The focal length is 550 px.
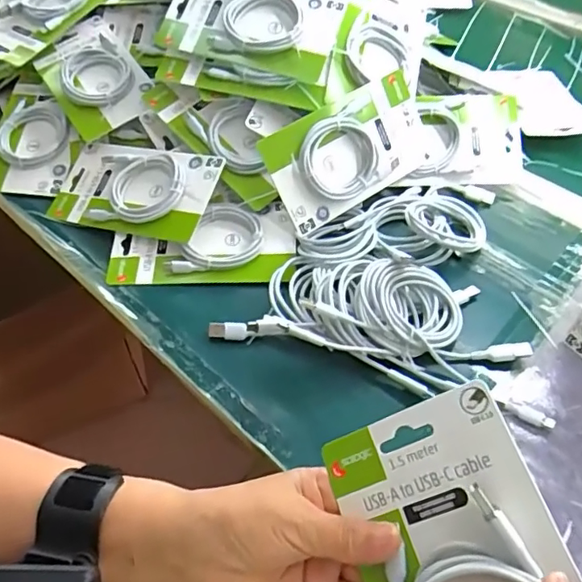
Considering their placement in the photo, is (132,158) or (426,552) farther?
(132,158)

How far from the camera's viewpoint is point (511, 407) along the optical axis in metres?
0.428

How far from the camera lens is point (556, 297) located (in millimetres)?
510

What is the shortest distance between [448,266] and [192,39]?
1.148 ft

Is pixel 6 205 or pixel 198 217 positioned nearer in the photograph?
pixel 198 217

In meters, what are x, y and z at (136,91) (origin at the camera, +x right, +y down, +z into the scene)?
(-0.170, -0.220, 0.610)

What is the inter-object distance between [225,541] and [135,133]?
468 millimetres

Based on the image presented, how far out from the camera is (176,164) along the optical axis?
1.855ft

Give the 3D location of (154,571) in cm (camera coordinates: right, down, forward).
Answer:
(-7.0, 14.5, 28.5)

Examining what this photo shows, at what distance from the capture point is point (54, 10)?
65.4 centimetres

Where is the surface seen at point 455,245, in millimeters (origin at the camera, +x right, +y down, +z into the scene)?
(158, -44, 531)

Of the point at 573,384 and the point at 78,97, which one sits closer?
the point at 573,384

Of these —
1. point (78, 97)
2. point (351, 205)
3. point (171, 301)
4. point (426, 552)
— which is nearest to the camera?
point (426, 552)

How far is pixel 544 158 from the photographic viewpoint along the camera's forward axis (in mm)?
665

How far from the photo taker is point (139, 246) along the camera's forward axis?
54.1 cm

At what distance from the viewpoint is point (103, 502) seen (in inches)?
11.55

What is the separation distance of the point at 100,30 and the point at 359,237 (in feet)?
1.355

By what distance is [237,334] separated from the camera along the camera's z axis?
0.474 meters

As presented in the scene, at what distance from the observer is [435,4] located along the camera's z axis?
928 mm

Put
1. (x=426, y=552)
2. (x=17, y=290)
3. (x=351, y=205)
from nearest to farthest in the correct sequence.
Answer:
(x=426, y=552) → (x=351, y=205) → (x=17, y=290)

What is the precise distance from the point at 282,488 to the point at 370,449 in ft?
0.171

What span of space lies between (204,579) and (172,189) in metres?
0.362

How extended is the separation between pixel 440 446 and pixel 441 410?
0.018 meters
